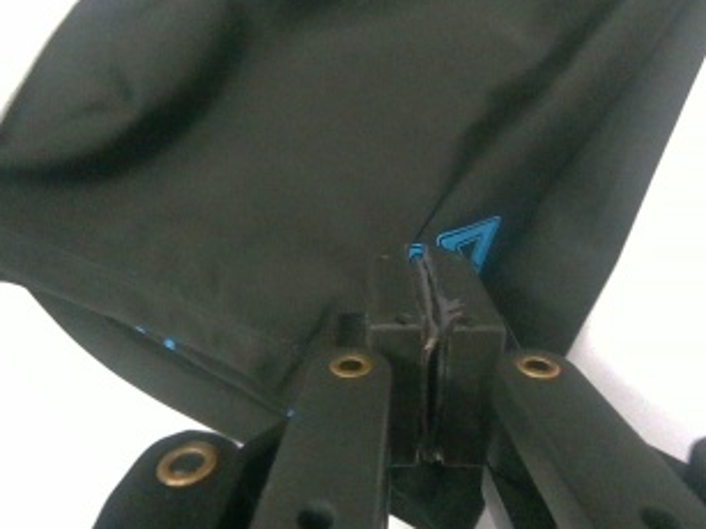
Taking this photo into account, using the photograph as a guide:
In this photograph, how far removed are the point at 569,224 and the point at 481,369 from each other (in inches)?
2.04

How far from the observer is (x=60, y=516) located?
138mm

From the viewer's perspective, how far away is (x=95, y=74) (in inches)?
6.68

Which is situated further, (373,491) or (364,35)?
(364,35)

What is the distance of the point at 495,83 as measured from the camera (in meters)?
0.129

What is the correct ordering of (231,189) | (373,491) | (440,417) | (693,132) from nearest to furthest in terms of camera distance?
(373,491)
(440,417)
(693,132)
(231,189)

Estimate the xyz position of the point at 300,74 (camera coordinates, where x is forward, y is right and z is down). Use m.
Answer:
(0.160, -0.017, -0.061)

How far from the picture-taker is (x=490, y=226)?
11.5cm

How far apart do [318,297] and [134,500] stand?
70 millimetres

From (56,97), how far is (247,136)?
0.233 feet

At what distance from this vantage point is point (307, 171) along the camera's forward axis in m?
0.144

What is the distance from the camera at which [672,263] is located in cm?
12.2

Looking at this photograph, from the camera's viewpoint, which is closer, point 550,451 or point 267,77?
point 550,451

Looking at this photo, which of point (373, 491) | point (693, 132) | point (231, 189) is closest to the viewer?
point (373, 491)

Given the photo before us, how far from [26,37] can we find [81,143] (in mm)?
98

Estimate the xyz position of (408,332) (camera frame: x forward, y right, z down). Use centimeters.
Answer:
(7.6, 0.9, 1.0)

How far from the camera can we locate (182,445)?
6.1 centimetres

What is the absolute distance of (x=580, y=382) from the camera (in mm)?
67

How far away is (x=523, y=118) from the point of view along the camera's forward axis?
12.4 cm

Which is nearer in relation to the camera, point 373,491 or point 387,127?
point 373,491

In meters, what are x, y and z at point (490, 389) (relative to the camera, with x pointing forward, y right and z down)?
(0.072, 0.020, 0.018)

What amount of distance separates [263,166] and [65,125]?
0.072 m

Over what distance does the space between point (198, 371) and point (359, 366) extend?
0.207ft
